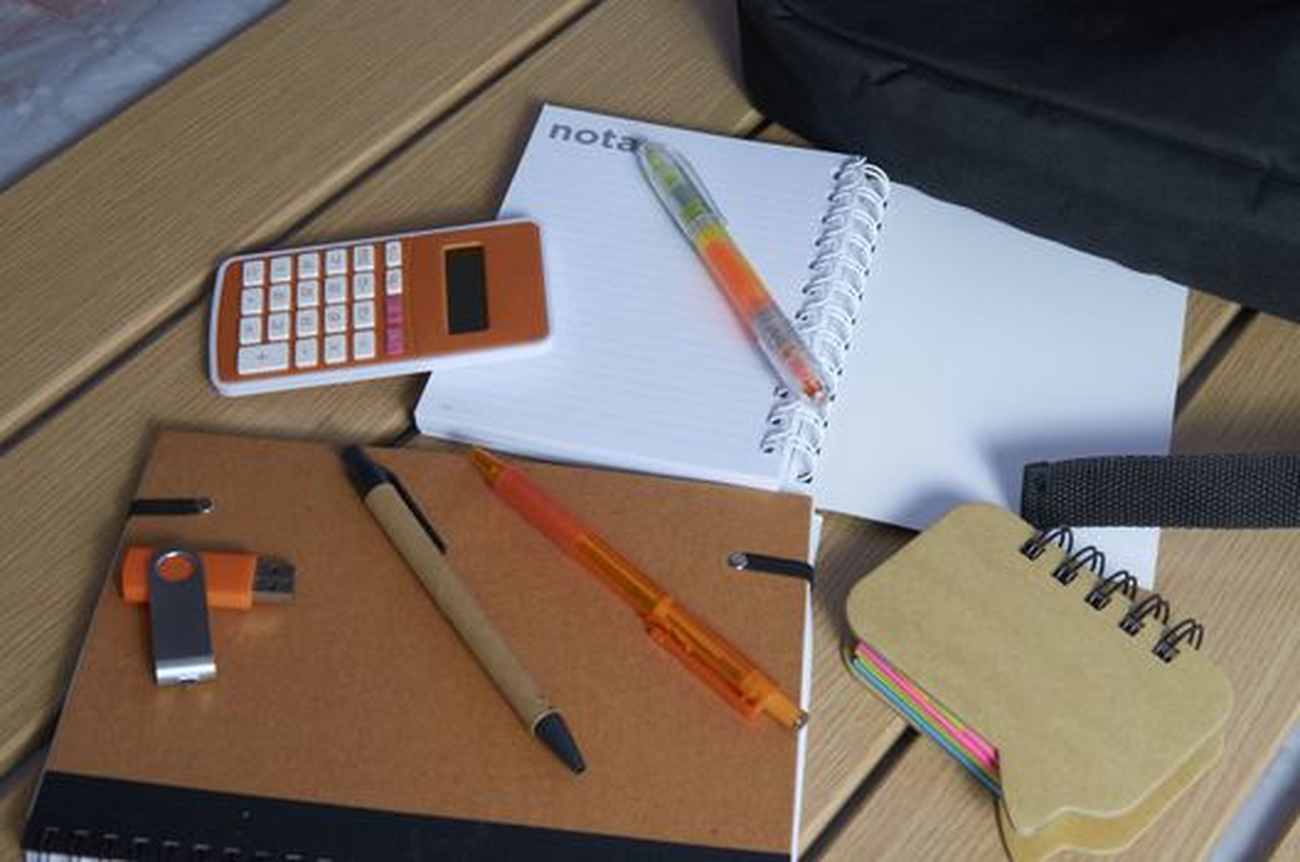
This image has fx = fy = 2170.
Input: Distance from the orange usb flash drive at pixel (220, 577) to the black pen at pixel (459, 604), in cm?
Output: 7.7 centimetres
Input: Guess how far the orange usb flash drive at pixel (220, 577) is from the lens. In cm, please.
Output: 69.0 centimetres
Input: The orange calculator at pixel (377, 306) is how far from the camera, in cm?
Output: 76.3 centimetres
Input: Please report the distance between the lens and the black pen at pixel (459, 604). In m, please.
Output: 0.685 metres
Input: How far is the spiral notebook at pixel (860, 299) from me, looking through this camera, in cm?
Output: 78.2 centimetres
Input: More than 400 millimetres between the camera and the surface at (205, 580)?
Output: Yes
